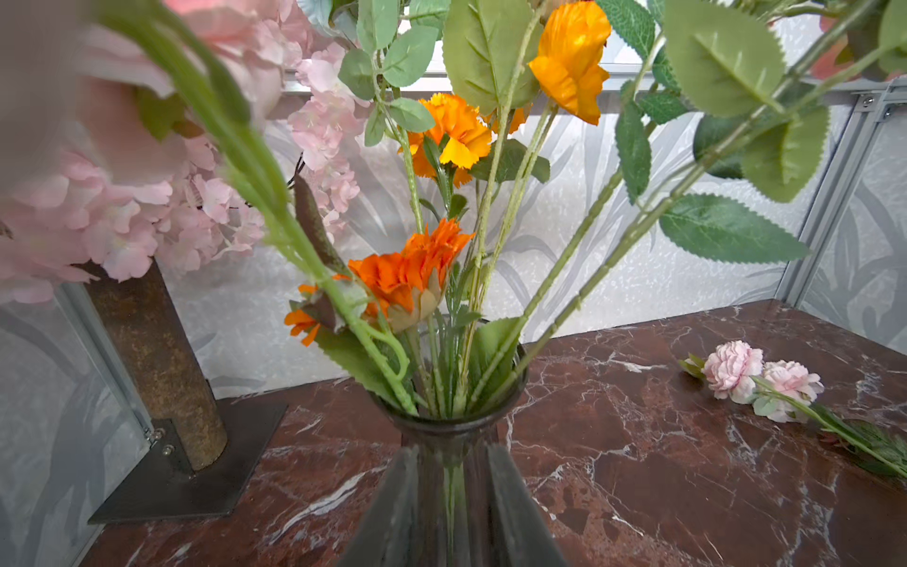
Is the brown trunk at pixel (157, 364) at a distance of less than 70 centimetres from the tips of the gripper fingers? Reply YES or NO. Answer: YES.
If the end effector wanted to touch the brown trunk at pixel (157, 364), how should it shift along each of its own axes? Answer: 28.7 centimetres to the left / 11.8 centimetres down / 18.0 centimetres forward.
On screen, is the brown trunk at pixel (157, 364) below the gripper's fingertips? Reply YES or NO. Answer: NO.
